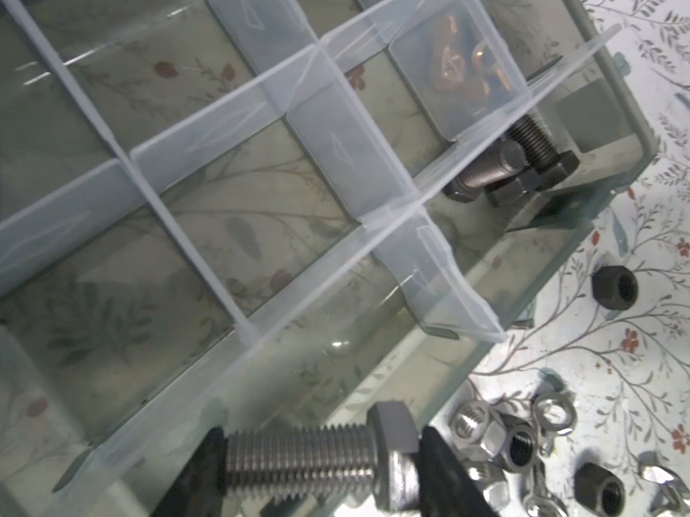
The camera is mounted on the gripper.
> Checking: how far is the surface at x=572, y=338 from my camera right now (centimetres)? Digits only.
23.5
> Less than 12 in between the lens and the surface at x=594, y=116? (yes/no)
Yes.
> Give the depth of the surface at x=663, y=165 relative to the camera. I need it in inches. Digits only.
11.1
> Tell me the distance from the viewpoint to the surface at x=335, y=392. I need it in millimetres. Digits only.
174
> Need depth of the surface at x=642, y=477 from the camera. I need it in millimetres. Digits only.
246
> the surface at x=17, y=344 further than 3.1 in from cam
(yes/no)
Yes.
